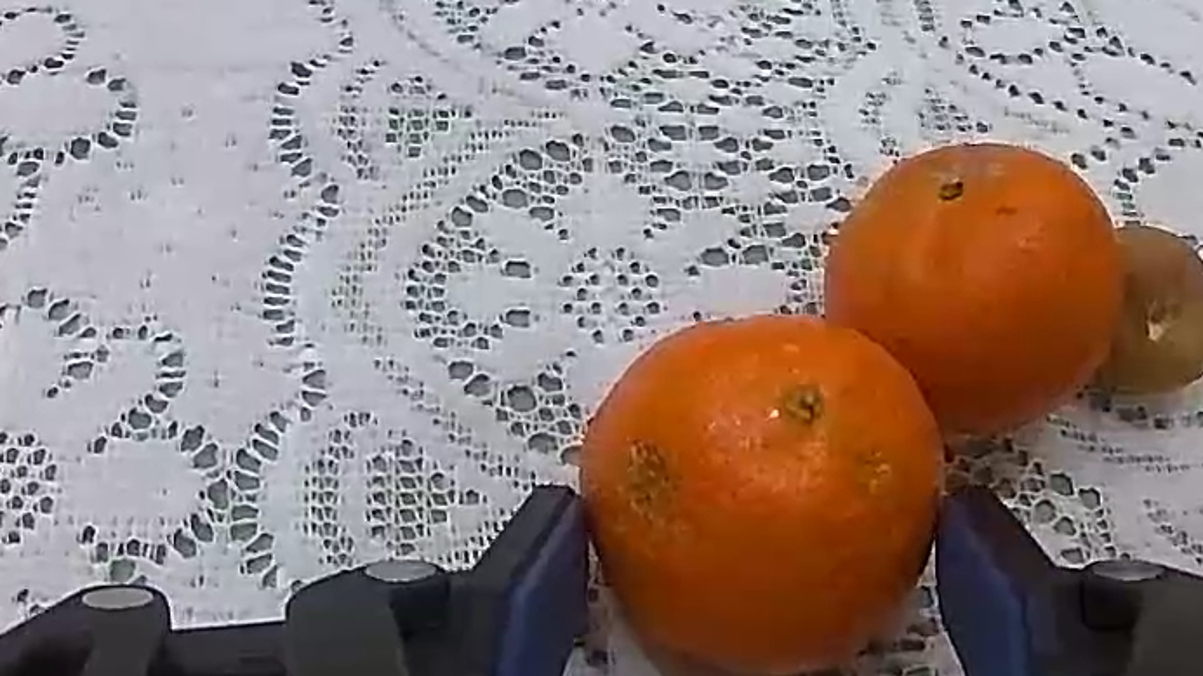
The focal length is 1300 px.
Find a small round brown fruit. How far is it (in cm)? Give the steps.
Pixel: (1169, 324)
Edge pixels: (1156, 392), (1176, 235)
Span in the image = sqrt((1176 - 1156)^2 + (392 - 235)^2) = 158 px
Real span ≈ 2.6 cm
Depth = focal length * real span / span in the image = 1300 * 2.6 / 158 = 21.4 cm
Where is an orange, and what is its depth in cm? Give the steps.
Pixel: (764, 464)
Edge pixels: (741, 320), (787, 673)
Span in the image = sqrt((787 - 741)^2 + (673 - 320)^2) = 356 px
Real span ≈ 4.2 cm
Depth = focal length * real span / span in the image = 1300 * 4.2 / 356 = 15.3 cm
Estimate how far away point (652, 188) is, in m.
0.219
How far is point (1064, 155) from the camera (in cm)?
24.7
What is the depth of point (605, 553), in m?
0.149
